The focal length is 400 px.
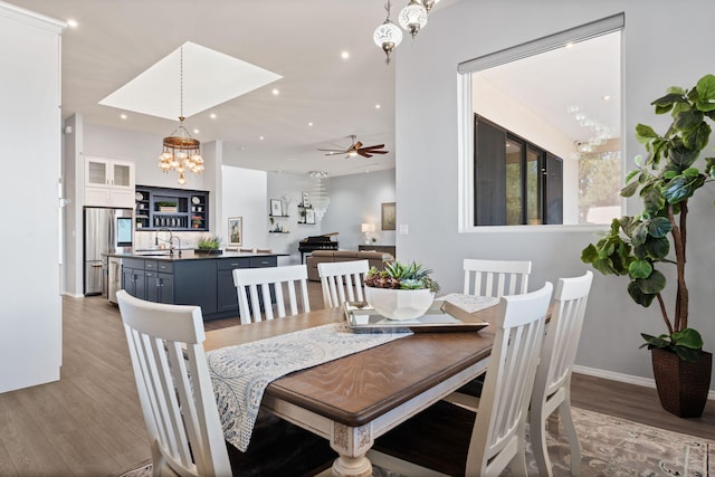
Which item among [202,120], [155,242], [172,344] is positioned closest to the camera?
[172,344]

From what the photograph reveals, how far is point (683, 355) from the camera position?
2.35 m

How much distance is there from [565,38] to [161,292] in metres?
5.12

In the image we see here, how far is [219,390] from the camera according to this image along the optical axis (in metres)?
1.09

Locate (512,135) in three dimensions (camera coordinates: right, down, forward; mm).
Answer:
(1653, -1098, 4227)

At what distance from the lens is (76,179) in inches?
270

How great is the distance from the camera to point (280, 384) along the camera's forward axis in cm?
102

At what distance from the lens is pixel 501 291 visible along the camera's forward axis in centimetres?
230

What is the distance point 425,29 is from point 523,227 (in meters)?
2.16

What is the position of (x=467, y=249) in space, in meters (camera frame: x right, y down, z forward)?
(1.01, 0.10, 3.62)

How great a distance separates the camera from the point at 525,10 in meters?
3.28

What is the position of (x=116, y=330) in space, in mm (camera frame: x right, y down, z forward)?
(-2779, 1058, 4566)

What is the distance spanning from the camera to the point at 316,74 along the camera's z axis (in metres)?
5.08

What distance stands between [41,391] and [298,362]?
276 centimetres

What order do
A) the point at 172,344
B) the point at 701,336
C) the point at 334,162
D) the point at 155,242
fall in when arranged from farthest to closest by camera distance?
the point at 334,162 → the point at 155,242 → the point at 701,336 → the point at 172,344

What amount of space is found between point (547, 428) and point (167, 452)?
77.2 inches

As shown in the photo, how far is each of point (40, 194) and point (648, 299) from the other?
4.29m

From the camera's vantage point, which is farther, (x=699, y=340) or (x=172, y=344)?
(x=699, y=340)

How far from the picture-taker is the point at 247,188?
11734mm

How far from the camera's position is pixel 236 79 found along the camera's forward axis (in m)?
5.64

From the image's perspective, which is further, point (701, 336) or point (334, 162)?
point (334, 162)

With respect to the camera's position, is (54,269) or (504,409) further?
(54,269)

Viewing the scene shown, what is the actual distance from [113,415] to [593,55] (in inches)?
169
